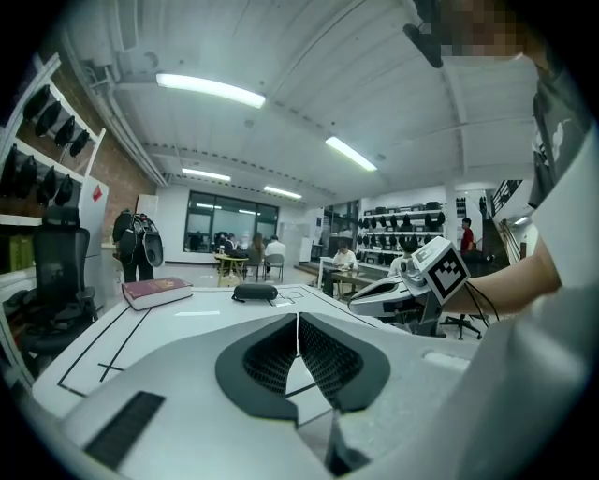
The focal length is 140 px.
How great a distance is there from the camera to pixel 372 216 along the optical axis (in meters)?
3.18

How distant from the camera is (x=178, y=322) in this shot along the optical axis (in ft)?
0.91

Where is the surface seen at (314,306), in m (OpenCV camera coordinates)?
(0.059, 0.261, 0.522)

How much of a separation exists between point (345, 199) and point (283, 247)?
2.85m

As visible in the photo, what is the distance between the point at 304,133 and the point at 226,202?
13.086 feet

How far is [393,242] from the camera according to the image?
2705mm

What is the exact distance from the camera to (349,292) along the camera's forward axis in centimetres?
204.3

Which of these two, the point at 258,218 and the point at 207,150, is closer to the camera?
the point at 207,150

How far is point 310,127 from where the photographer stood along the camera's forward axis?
6.083ft

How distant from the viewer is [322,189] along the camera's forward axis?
14.955ft

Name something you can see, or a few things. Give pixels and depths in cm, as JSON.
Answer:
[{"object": "dark case", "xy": [255, 293], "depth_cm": 50.5}]

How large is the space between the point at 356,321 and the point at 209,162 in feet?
12.72

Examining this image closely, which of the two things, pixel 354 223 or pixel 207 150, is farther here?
pixel 354 223

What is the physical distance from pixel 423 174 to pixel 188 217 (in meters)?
7.13

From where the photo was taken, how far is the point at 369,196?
154.65 inches

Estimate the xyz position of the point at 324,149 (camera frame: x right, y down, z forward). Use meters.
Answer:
(0.497, -1.767, 2.470)

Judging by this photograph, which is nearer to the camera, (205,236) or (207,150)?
(207,150)

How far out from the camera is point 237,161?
307.4 cm
